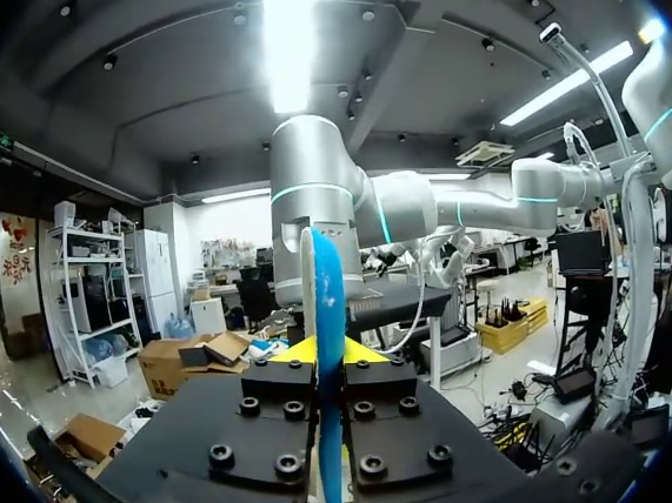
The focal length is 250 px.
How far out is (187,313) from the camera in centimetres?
377.6

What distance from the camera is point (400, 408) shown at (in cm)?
6.6

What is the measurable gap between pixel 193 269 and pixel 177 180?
1886mm

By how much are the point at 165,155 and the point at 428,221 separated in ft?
16.448

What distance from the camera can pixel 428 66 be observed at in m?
2.514

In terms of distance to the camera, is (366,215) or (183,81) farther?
(183,81)

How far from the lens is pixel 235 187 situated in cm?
436.9

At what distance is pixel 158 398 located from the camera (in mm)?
1258

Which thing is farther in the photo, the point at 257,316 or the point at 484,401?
the point at 257,316

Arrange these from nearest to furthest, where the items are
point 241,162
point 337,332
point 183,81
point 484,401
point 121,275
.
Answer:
point 337,332 → point 484,401 → point 183,81 → point 121,275 → point 241,162

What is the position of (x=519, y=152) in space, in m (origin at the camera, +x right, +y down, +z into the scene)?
(4.043, -2.153, 4.033)

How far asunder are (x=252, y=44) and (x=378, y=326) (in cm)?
289.0

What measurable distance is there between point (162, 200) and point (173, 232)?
757mm

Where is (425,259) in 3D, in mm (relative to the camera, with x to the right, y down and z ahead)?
(559, 49, 1488)

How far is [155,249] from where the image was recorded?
10.942 feet

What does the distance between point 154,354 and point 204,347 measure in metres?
0.510

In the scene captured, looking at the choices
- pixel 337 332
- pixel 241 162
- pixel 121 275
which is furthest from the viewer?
pixel 241 162

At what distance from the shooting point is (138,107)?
212.7 centimetres

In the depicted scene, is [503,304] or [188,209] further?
[188,209]

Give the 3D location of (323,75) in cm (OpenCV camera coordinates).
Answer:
(-15.6, -227.9, 263.9)

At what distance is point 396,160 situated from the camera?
15.860 ft

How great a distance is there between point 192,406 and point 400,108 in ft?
14.878

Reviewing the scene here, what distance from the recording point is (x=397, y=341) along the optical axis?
7.203 feet
